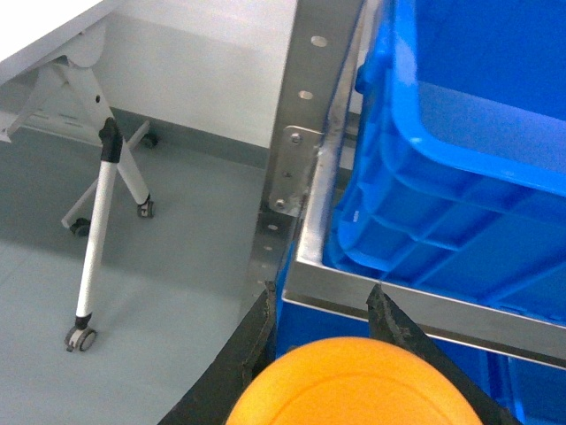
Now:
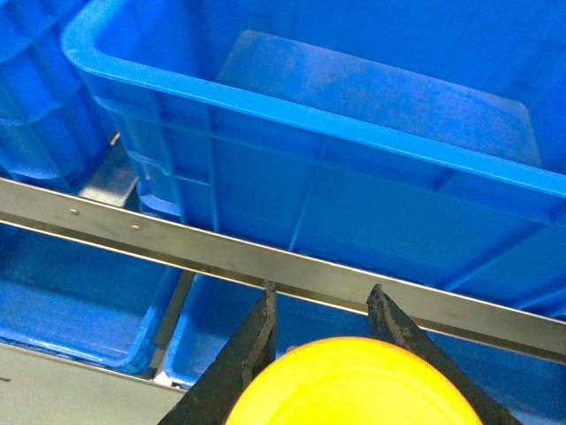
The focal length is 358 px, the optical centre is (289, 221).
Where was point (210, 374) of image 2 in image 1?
on the gripper
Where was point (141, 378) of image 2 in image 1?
hidden
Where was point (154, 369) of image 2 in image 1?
hidden
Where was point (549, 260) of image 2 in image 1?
out of view
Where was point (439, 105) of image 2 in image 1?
[551, 141]
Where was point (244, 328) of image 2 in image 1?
on the gripper
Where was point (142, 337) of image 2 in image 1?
hidden
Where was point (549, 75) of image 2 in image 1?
out of view
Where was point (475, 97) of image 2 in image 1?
out of view
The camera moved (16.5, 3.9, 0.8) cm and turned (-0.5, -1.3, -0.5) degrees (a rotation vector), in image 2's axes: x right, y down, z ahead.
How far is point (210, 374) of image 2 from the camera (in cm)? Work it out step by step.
Match in image 1: it moves with the camera, so can't triangulate
Depth by eye: about 6.8 cm
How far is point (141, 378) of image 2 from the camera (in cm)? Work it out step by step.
Match in image 1: hidden, so can't triangulate
Depth by eye: about 65.0 cm
